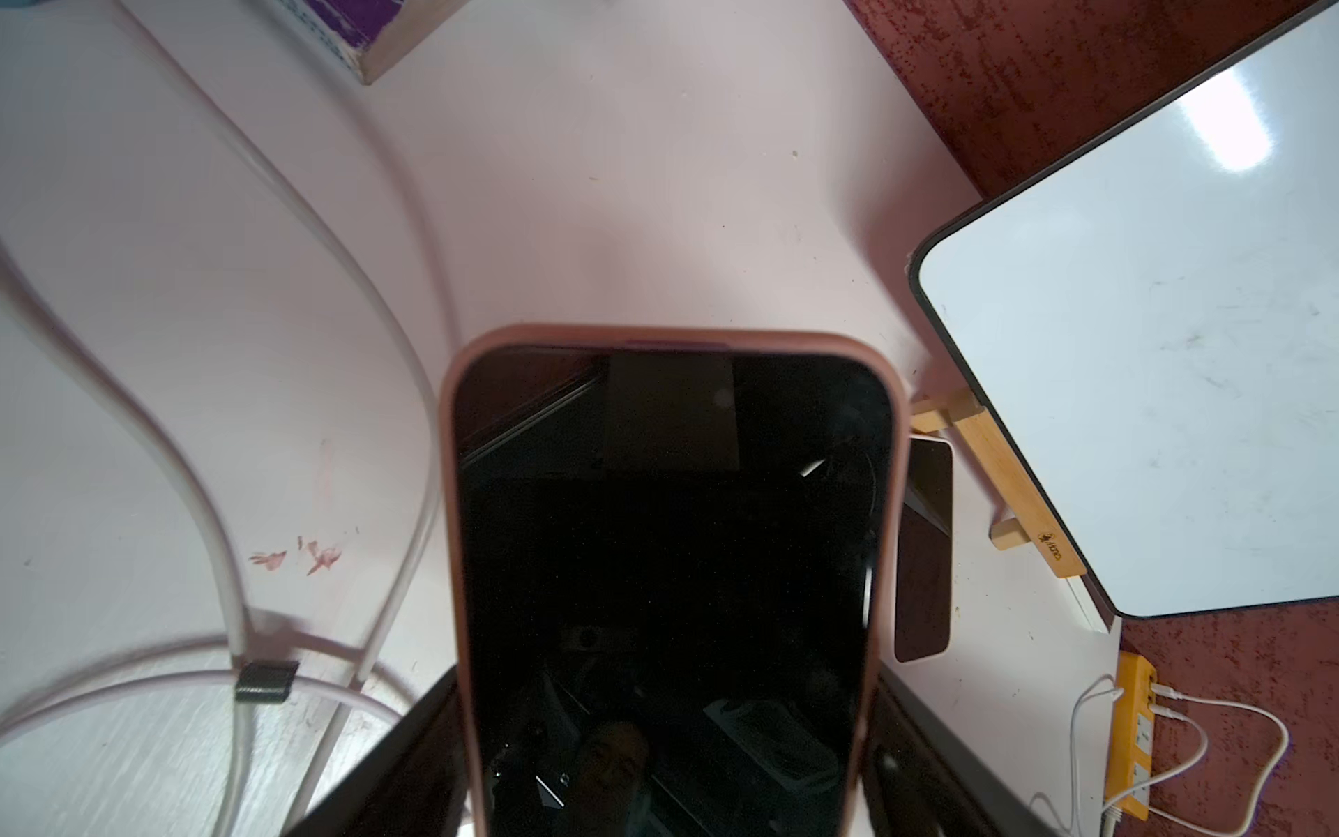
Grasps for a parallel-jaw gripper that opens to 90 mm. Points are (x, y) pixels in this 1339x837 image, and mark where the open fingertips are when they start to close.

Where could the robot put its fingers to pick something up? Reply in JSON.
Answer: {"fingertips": [[183, 731], [377, 628]]}

